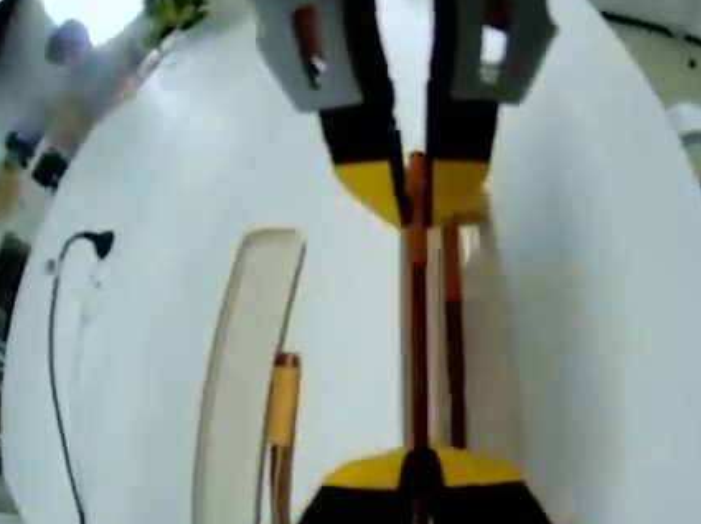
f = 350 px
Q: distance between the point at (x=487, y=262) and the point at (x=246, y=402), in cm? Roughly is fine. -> Looks like 17 cm.
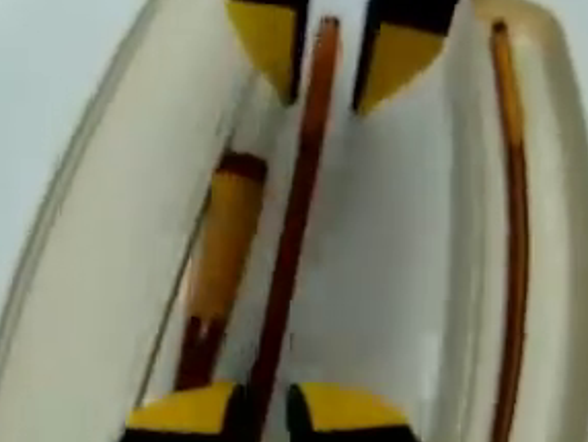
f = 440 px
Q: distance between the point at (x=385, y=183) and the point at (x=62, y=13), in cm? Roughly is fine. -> Looks like 16 cm.
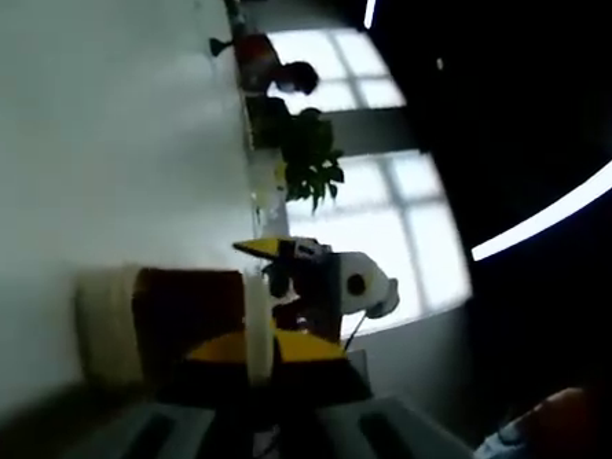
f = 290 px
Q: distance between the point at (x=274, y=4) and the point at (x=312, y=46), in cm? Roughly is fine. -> Looks like 129 cm.
